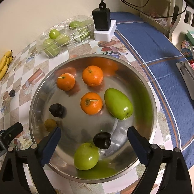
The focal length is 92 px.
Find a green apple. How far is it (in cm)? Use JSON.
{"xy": [86, 156], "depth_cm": 11.3}
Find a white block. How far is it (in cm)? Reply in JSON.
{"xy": [103, 35], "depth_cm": 20.2}
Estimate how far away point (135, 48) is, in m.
0.193
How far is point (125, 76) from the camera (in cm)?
15.8
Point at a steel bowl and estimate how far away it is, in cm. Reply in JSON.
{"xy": [31, 110], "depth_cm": 15.9}
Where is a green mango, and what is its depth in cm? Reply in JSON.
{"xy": [117, 103], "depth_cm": 12.9}
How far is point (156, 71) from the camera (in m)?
0.164
